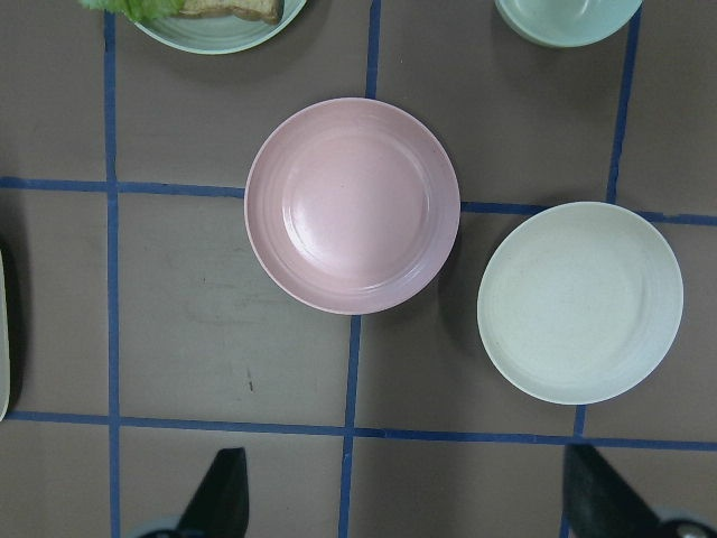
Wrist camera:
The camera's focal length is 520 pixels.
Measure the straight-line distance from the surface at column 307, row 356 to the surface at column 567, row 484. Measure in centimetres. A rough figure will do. 42
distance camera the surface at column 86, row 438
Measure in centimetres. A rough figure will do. 55
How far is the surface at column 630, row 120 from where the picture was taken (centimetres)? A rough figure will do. 50
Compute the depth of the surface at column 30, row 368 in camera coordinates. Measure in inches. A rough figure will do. 21
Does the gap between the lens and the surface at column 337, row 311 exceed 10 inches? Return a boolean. true
